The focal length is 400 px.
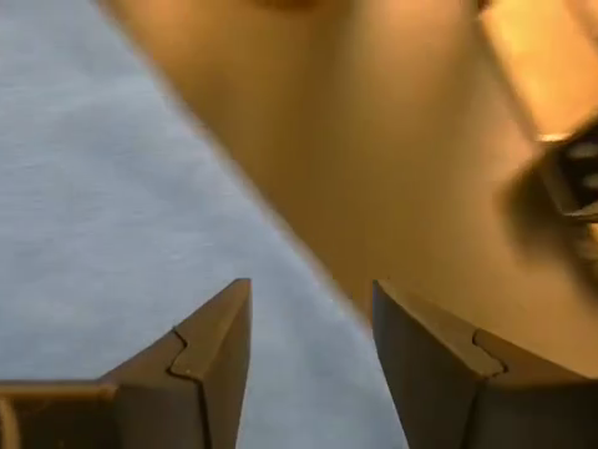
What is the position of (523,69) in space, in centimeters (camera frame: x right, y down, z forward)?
(15.5, -10.7, 28.6)

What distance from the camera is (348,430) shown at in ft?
0.50

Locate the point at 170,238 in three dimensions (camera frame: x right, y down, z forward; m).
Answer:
(-0.054, 0.006, 0.166)

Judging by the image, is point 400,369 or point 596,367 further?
point 596,367

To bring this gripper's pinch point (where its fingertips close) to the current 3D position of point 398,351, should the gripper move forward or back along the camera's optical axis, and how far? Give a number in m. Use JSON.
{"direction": "back", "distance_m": 0.021}

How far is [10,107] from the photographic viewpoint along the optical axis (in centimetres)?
17.3

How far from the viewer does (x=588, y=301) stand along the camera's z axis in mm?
207

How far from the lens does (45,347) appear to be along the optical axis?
137 mm

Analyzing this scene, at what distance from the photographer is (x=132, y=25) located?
21.4cm

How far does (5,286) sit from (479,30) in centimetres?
32.4

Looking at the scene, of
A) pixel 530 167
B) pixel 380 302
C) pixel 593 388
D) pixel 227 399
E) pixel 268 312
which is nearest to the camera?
pixel 593 388

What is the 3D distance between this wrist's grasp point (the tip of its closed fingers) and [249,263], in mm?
66

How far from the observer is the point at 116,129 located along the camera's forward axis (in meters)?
0.18

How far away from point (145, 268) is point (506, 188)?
194 millimetres

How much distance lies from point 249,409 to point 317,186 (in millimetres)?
104

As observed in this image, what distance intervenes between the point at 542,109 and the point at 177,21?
0.23 metres

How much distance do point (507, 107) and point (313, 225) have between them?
0.16 meters

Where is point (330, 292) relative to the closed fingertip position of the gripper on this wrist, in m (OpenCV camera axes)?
(0.010, 0.009, 0.065)

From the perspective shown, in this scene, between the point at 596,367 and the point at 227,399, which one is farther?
the point at 596,367

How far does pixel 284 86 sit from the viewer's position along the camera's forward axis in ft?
0.73

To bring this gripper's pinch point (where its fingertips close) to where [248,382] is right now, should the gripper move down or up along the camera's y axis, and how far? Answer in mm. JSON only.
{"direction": "down", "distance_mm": 39}

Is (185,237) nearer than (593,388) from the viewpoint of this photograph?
No

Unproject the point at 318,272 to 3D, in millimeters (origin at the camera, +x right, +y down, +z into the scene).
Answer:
(8, 21, 177)

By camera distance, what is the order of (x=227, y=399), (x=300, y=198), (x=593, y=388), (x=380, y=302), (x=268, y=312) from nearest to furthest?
(x=593, y=388) < (x=227, y=399) < (x=380, y=302) < (x=268, y=312) < (x=300, y=198)

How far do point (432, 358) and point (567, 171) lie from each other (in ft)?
0.64

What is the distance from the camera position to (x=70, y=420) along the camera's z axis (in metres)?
0.03

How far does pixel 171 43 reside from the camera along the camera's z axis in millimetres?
215
